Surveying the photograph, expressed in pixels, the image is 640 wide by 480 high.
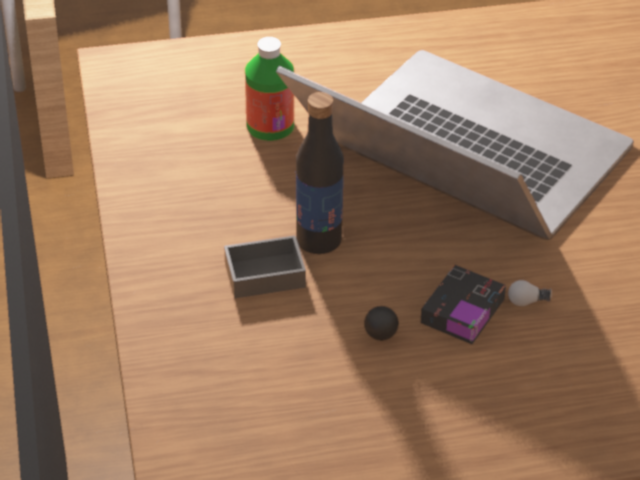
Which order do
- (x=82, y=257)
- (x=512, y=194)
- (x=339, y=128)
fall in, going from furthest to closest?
1. (x=82, y=257)
2. (x=339, y=128)
3. (x=512, y=194)

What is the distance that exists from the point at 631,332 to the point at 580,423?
167 millimetres

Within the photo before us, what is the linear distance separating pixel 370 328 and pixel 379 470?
199mm

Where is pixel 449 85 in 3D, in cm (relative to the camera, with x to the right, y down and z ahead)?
(18.5, -22.1, 246.9)

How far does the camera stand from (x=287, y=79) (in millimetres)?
2202

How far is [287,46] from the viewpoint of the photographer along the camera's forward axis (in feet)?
8.373

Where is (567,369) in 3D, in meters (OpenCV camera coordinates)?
(0.299, 0.156, 2.090)

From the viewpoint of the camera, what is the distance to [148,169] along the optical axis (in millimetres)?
2349

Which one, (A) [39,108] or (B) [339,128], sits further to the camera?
(A) [39,108]

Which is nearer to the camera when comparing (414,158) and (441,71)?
(414,158)

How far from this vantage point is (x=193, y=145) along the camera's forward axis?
2.387 metres

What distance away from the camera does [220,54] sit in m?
2.537

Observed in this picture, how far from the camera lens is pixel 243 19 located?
13.671ft

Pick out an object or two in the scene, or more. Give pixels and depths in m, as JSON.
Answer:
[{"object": "ball", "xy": [381, 323], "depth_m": 2.092}, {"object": "bulb", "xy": [527, 293], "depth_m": 2.146}]

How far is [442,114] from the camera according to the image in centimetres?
242.0

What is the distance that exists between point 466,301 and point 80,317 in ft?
4.805

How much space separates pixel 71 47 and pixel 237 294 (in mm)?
2040

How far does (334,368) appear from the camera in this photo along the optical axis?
2.088 metres
